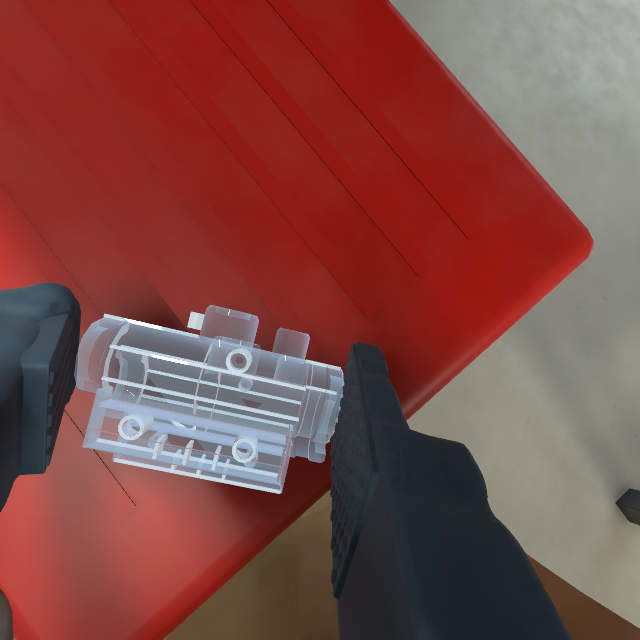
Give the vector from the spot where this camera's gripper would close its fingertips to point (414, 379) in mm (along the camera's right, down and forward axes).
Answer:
(33, 3, 30)

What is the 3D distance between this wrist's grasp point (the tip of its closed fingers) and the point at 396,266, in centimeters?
6.5

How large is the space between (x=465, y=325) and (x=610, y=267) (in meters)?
0.694

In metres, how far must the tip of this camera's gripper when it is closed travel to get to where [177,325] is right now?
0.069

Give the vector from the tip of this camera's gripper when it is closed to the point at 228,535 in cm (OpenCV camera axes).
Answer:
(-4.0, 5.8, 1.1)

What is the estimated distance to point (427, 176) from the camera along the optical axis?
190 millimetres

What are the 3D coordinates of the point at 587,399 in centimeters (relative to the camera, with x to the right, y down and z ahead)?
(42.4, 12.6, 66.7)

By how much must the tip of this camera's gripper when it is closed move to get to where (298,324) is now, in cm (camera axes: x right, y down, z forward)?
(-1.5, -2.0, 2.8)

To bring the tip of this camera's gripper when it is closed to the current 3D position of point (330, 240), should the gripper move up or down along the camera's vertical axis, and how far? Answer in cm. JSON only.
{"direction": "up", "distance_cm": 5.5}

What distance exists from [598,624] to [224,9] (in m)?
0.354

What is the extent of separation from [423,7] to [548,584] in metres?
0.889

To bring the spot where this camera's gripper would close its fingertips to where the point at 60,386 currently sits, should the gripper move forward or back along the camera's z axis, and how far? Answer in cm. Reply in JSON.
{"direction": "back", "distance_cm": 4.1}

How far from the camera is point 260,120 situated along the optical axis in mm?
186

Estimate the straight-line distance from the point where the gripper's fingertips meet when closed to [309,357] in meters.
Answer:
0.029

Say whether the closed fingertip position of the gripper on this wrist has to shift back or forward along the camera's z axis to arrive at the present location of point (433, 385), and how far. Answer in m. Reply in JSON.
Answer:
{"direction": "forward", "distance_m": 0.033}

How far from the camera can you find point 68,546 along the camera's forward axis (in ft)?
0.481

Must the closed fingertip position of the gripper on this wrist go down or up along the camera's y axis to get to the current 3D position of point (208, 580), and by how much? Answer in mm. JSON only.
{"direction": "down", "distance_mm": 72}

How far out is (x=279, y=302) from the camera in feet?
0.562

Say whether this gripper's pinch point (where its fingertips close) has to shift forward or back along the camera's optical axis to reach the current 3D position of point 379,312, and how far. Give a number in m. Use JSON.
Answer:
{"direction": "forward", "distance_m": 0.034}

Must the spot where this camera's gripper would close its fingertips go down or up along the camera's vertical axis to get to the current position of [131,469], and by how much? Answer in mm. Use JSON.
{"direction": "down", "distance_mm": 33}
